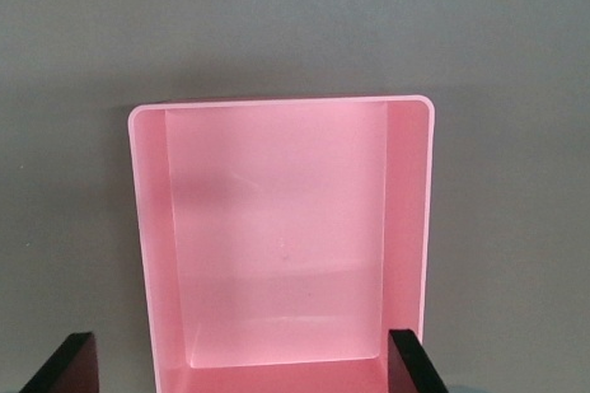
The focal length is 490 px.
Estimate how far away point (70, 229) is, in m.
0.50
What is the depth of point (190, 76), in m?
0.47
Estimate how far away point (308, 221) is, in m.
0.51
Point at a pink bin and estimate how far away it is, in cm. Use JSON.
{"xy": [281, 209], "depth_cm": 50.7}
